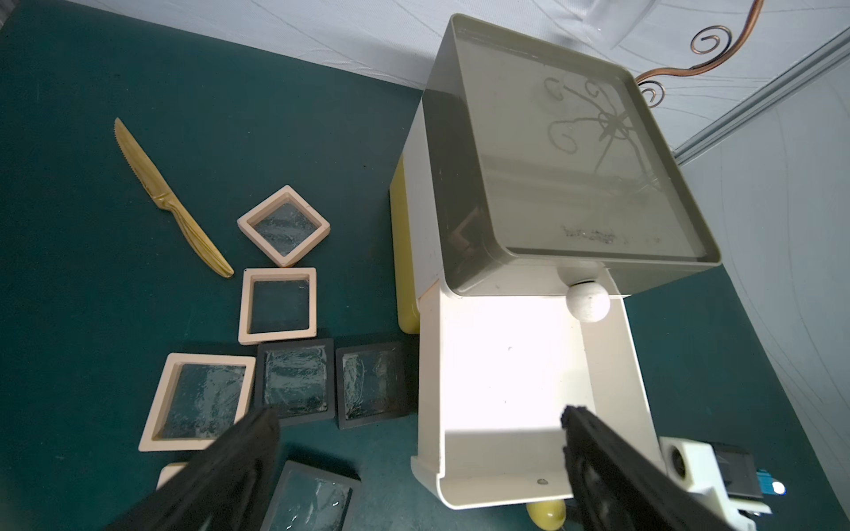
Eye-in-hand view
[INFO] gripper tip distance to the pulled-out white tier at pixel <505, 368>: 21 centimetres
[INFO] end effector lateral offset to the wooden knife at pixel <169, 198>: left by 27 centimetres
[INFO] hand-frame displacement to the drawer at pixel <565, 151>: right by 11 centimetres / up by 6 centimetres / forward by 17 centimetres
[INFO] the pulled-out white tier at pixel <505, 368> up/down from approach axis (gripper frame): down by 13 centimetres
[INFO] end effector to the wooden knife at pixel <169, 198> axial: 25 centimetres
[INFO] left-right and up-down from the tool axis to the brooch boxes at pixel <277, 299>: left by 15 centimetres / down by 9 centimetres
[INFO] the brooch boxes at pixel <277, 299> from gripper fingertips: 27 centimetres
